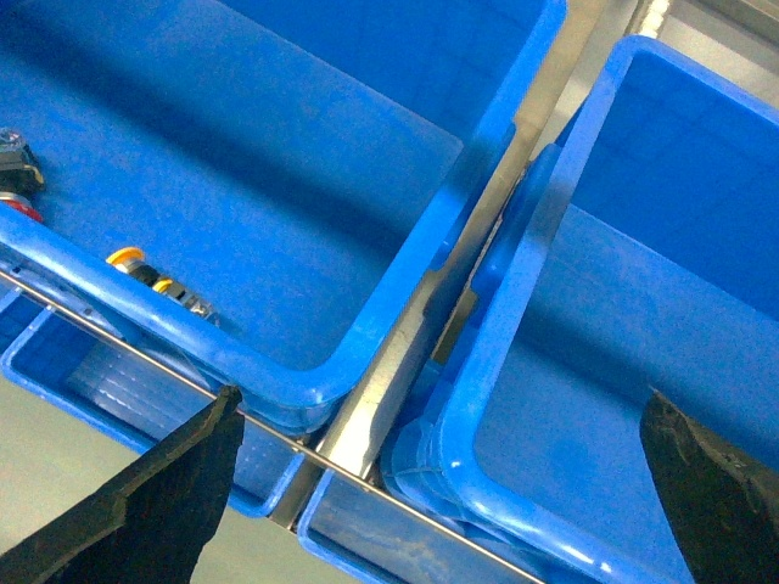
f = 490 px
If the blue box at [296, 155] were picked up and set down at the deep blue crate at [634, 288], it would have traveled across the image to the right.
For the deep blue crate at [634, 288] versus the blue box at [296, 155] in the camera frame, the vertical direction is down.
